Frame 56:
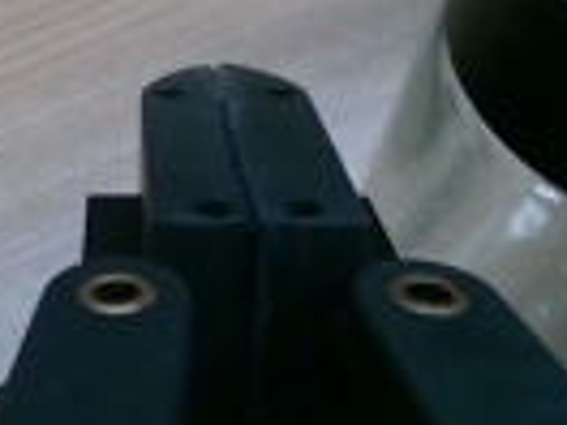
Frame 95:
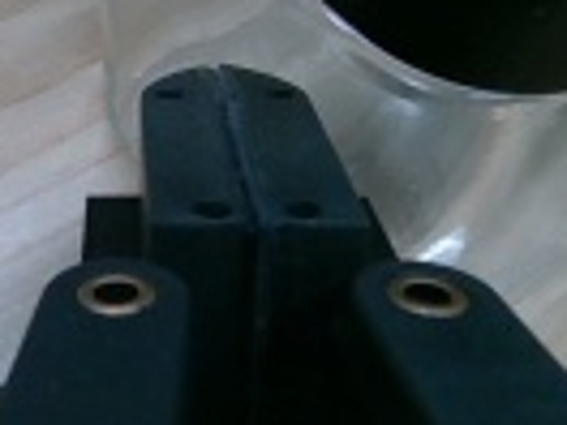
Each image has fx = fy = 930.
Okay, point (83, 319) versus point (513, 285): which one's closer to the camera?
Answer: Point (83, 319)
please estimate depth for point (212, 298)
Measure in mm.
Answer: Roughly 81 millimeters
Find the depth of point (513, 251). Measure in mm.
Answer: Roughly 157 millimeters
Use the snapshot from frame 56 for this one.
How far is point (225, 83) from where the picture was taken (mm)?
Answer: Roughly 110 millimeters
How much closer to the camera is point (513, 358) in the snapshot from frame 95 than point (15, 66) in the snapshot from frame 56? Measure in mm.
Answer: 83 millimeters
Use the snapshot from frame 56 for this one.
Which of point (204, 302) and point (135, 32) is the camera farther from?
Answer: Point (135, 32)
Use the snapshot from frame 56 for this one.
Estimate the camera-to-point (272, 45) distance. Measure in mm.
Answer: Roughly 163 millimeters
